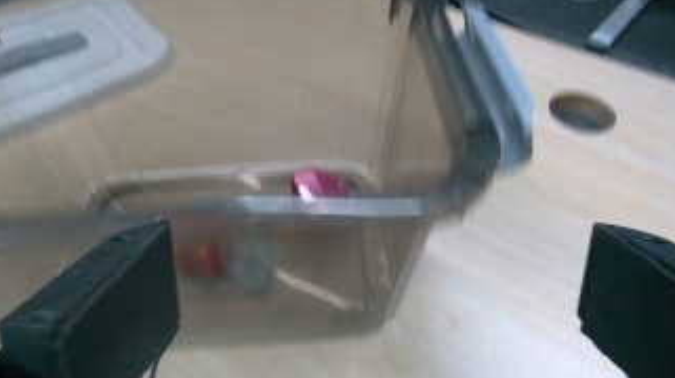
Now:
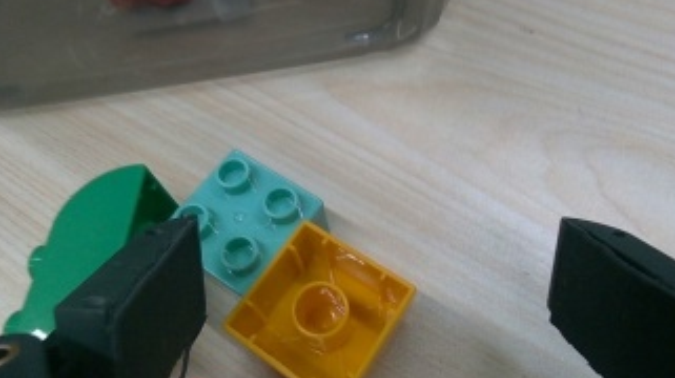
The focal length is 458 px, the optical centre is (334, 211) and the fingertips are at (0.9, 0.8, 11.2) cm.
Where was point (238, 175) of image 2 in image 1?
out of view
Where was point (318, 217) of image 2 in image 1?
out of view
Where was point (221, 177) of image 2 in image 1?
out of view
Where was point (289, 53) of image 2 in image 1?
[294, 331]
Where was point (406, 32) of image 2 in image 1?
[375, 316]
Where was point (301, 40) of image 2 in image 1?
[303, 319]
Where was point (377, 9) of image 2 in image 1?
[356, 289]
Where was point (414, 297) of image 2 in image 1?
out of view
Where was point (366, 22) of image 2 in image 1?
[348, 306]
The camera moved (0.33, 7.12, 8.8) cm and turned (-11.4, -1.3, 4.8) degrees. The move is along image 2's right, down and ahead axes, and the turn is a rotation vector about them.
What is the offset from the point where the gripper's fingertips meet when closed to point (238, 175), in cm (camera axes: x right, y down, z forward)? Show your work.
Match in image 1: out of view, so can't triangulate
Depth ≈ 12.2 cm
Right of the camera = (x - centre x) · depth / focal length = (238 - 334) · 12.2 / 458 = -2.6 cm
Down from the camera = (y - centre y) · depth / focal length = (175 - 211) · 12.2 / 458 = -1.0 cm
From the fingertips = (right, down, depth) - fingertips = (-2.6, -1.0, 12.2) - (0.9, 0.8, 11.2) = (-3.5, -1.8, 1.0) cm
Is that point where the fingertips would close? maybe
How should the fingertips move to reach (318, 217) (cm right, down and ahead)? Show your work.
Match in image 1: out of view, so can't triangulate
Depth ≈ 12.1 cm
Right of the camera = (x - centre x) · depth / focal length = (318 - 334) · 12.1 / 458 = -0.4 cm
Down from the camera = (y - centre y) · depth / focal length = (217 - 211) · 12.1 / 458 = 0.2 cm
From the fingertips = (right, down, depth) - fingertips = (-0.4, 0.2, 12.1) - (0.9, 0.8, 11.2) = (-1.3, -0.6, 0.9) cm
Is that point where the fingertips would close? maybe
